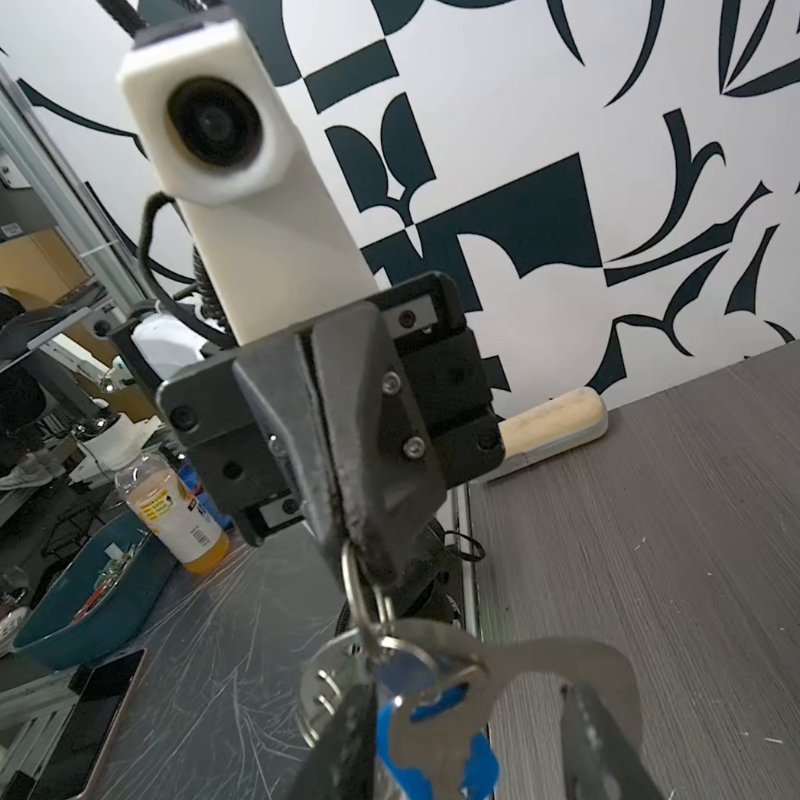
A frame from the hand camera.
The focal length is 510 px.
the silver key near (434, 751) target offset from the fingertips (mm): 6 to the left, 21 down, 6 forward
